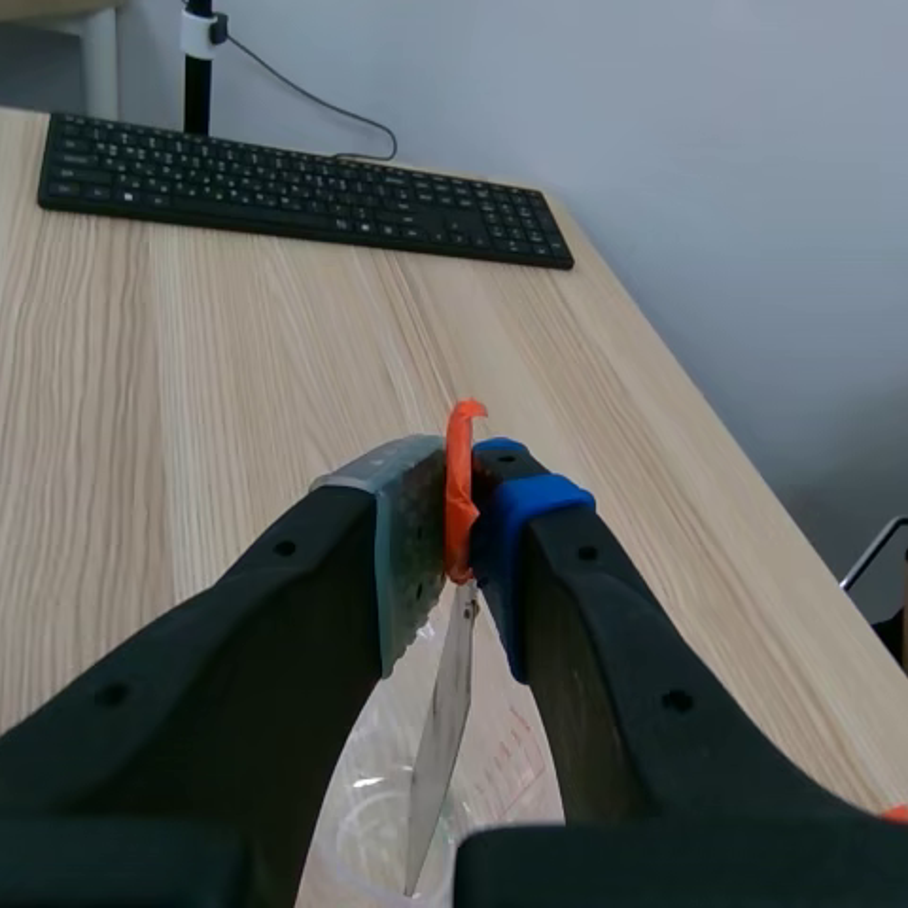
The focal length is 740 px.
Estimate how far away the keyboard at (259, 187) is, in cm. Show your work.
Actual size ≈ 40.8 cm
Edges: (42, 160), (554, 224)
Size in the image = √((554 - 42)² + (224 - 160)²) = 516 px
Distance from the camera = focal length · actual size / size in the image = 740 · 40.8 / 516 = 58.5 cm
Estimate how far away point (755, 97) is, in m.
0.67
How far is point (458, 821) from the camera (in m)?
0.30
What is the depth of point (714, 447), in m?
0.56
